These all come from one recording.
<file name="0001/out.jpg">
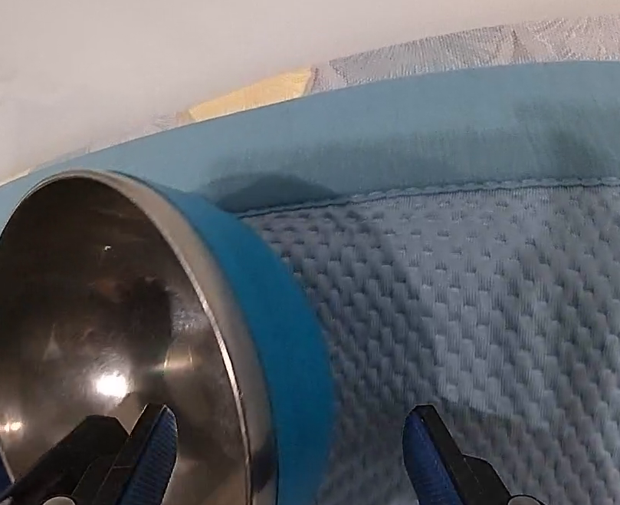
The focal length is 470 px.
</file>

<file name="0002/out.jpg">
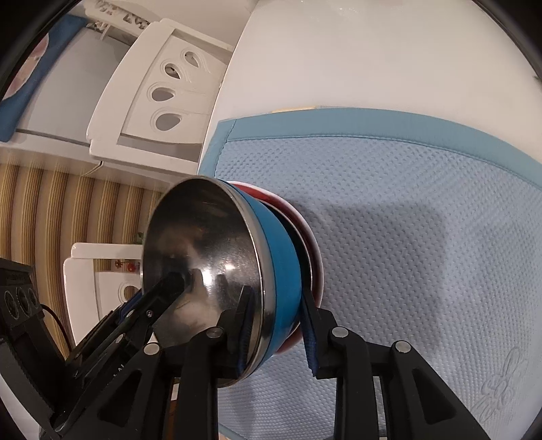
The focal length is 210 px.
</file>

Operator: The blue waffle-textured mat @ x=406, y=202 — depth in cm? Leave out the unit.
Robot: 13.1
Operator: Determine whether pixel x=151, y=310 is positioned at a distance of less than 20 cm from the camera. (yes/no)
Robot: Yes
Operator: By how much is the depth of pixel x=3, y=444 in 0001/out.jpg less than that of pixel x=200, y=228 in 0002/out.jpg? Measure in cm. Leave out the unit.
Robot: 3.9
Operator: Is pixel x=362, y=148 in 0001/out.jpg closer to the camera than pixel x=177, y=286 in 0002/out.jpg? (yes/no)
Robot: Yes
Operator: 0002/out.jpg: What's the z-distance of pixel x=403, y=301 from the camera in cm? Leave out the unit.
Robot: 12.9
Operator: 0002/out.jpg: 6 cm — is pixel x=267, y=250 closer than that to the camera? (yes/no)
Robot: No
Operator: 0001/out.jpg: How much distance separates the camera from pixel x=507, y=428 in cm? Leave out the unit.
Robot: 9.8
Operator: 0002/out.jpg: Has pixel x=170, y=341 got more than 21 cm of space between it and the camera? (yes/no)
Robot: No
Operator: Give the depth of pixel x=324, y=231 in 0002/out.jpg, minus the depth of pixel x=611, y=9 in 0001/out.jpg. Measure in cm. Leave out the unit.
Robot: 7.8
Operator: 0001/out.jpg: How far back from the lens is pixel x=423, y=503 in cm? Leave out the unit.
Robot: 9.2
